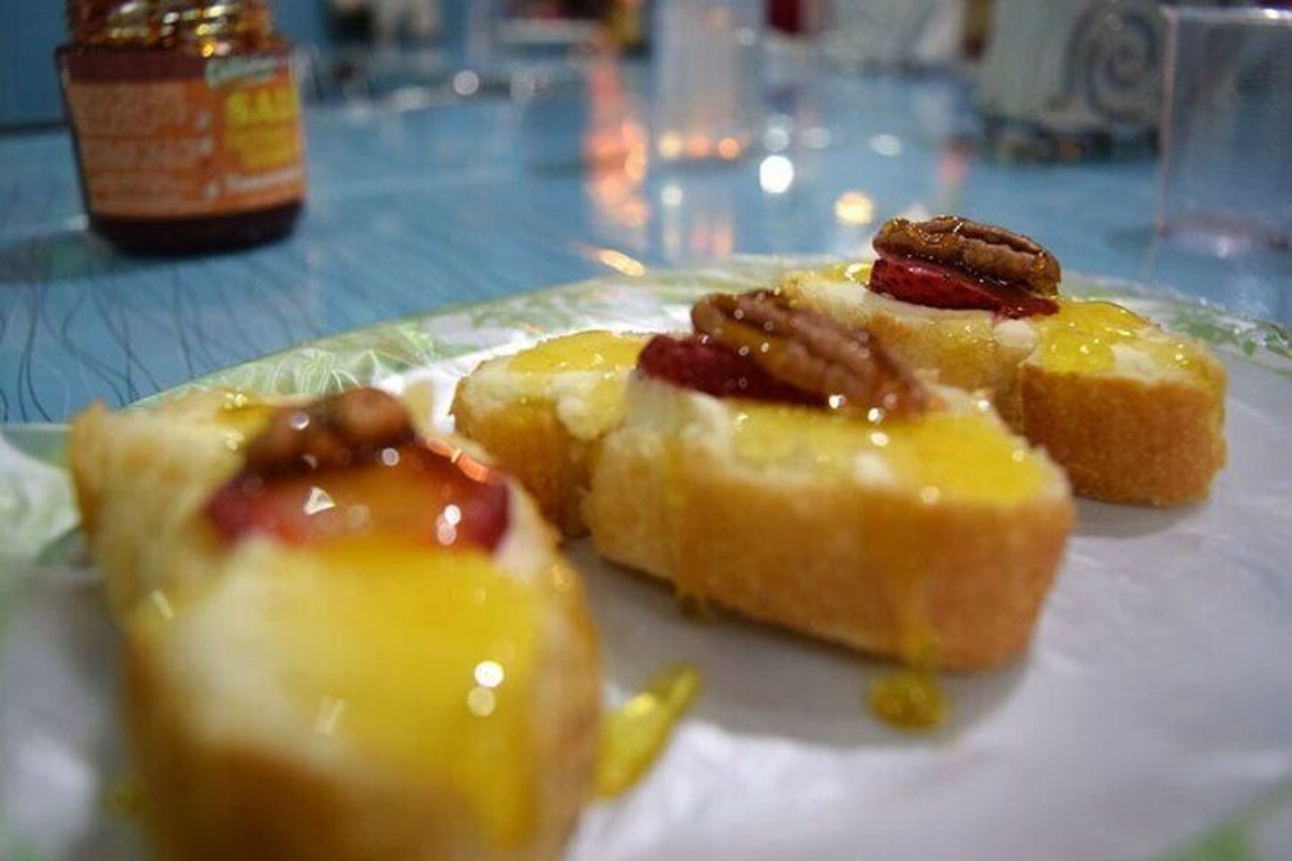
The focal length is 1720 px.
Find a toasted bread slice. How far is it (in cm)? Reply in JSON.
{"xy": [179, 482], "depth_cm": 19.6}
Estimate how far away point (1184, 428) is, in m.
0.239
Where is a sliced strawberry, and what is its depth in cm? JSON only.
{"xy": [370, 500], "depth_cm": 18.3}
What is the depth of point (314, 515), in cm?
18.1
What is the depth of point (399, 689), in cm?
16.3
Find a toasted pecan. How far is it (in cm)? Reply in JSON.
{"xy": [811, 351], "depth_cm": 21.4}
